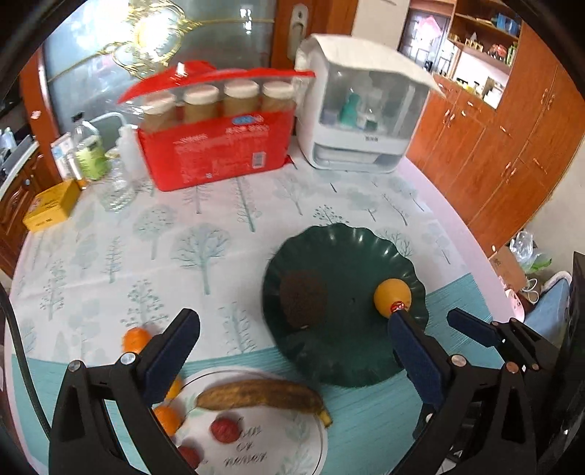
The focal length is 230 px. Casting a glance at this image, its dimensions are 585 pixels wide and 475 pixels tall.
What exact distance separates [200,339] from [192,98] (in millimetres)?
347

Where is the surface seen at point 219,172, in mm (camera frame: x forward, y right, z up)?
(404, -139, 146)

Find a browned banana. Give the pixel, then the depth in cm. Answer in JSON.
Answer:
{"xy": [263, 395], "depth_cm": 19.7}

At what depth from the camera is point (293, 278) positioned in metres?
0.256

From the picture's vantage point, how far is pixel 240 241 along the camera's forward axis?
13.63 inches

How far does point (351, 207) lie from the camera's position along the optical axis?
16.61 inches

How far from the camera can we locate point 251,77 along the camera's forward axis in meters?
0.284

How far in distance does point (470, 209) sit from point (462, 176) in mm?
278

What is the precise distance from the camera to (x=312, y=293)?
0.250 metres

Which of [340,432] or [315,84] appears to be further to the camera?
[315,84]

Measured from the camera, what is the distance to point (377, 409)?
0.219m

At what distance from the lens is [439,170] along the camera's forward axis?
1625mm

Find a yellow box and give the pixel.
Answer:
(51, 205)

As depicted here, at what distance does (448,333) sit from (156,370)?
39.5cm

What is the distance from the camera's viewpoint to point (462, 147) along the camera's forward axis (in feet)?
4.267

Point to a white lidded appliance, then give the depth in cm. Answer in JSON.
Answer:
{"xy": [362, 110], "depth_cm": 38.0}

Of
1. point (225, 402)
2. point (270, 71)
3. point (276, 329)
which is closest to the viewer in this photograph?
point (225, 402)

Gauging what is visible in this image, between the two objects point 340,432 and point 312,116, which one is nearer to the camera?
point 340,432

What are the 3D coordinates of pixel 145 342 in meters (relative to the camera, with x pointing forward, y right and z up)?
(0.208, -0.172, -0.112)

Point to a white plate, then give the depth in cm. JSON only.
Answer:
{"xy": [293, 439], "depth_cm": 19.2}

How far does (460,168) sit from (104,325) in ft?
7.183
